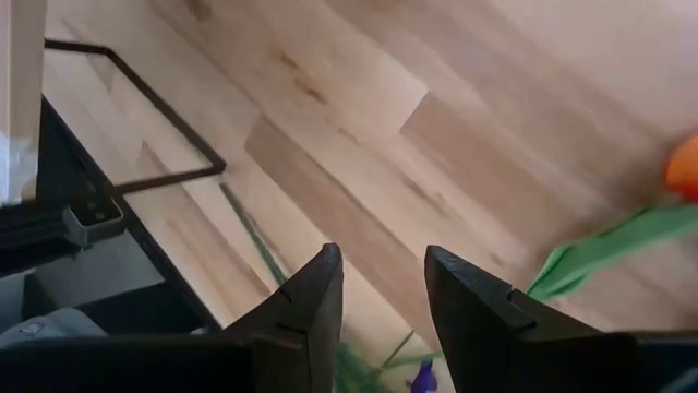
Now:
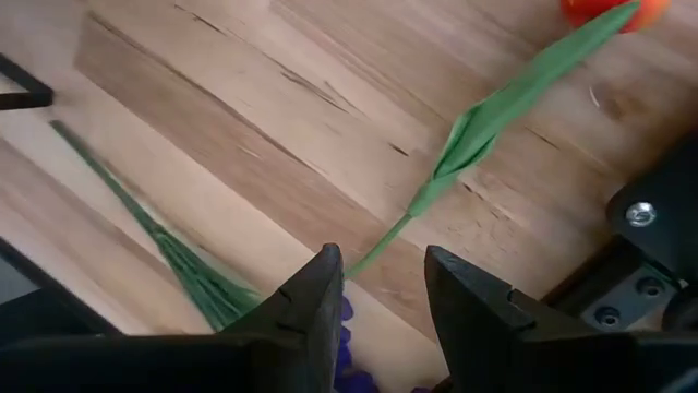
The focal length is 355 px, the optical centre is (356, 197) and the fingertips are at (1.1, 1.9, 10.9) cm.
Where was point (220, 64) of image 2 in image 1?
[353, 165]
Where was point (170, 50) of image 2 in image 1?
[316, 149]
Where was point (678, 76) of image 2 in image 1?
out of view
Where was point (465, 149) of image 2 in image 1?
[559, 279]
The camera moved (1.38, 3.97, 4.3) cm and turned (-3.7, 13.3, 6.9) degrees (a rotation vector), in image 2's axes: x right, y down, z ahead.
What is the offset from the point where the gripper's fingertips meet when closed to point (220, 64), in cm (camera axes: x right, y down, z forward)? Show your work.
Match in image 1: (353, 165)
Lens distortion: small
With the camera's turn undone = (353, 165) rotated by (3.7, -13.3, -6.9) degrees = (263, 146)
Disparity in y = 146 - 64 = 82 px
Pixels from centre = 146 - 197 = -51 px
Depth = (focal length · move down - pixels from centre · move ahead) / disparity = (355 · 3.97 - (-51) · 4.3) / 82 = (1409.35 - (-219.3)) / 82 = 1628.65 / 82 = 19.9 cm
Right of the camera = (x - centre x) · depth / focal length = (220 - 356) · 19.9 / 355 = -7.6 cm
Down from the camera = (y - centre y) · depth / focal length = (64 - 197) · 19.9 / 355 = -7.5 cm
Offset = (right, down, depth) - fingertips = (-7.6, -7.5, 19.9) - (1.1, 1.9, 10.9) = (-8.7, -9.4, 9.0) cm
Would the fingertips close on that exact spot? no
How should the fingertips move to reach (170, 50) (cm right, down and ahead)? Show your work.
Match in image 1: (316, 149)
Lens distortion: small
With the camera's turn undone = (316, 149) rotated by (3.7, -13.3, -6.9) degrees = (220, 133)
Disparity in y = 133 - 50 = 83 px
Pixels from centre = 133 - 197 = -64 px
Depth = (focal length · move down - pixels from centre · move ahead) / disparity = (355 · 3.97 - (-64) · 4.3) / 83 = (1409.35 - (-275.2)) / 83 = 1684.55 / 83 = 20.3 cm
Right of the camera = (x - centre x) · depth / focal length = (170 - 356) · 20.3 / 355 = -10.6 cm
Down from the camera = (y - centre y) · depth / focal length = (50 - 197) · 20.3 / 355 = -8.4 cm
Offset = (right, down, depth) - fingertips = (-10.6, -8.4, 20.3) - (1.1, 1.9, 10.9) = (-11.7, -10.3, 9.4) cm
Would the fingertips close on that exact spot? no
